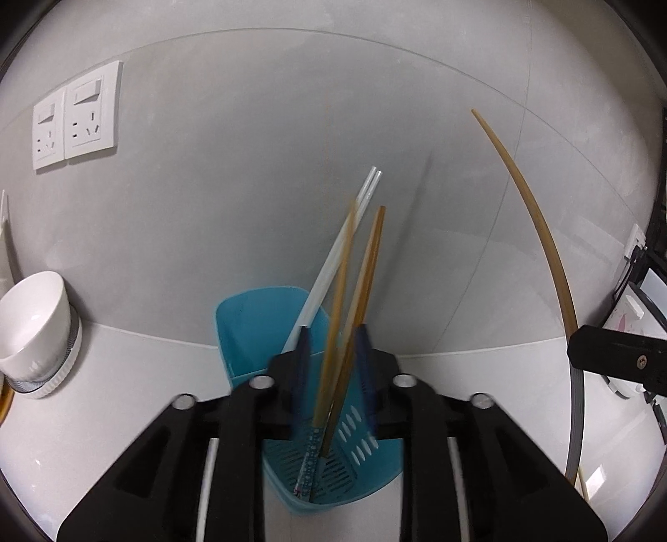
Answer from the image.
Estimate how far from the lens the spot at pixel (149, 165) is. 0.168 m
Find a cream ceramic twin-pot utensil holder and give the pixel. No cream ceramic twin-pot utensil holder in view, so I can't say.
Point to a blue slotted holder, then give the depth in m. (250, 325), 0.203 m
